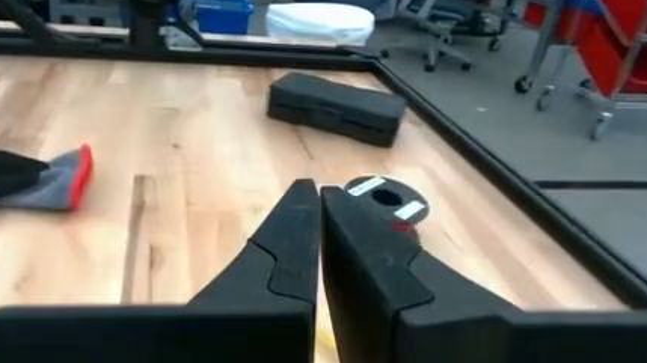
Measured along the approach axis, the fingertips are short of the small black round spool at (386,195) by 26.1 cm.
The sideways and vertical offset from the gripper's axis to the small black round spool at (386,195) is 8.2 cm to the right and 14.4 cm down.
